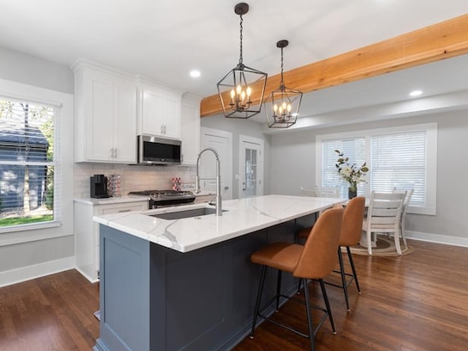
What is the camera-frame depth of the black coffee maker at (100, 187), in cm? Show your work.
Edges: (99, 174), (99, 198)
True size across the line of sight ~ 31.5 cm
Size in the image = 198 - 174 = 24 px
Focal length ~ 250 px
Depth = focal length * true size / size in the image = 250 * 31.5 / 24 = 328.1 cm
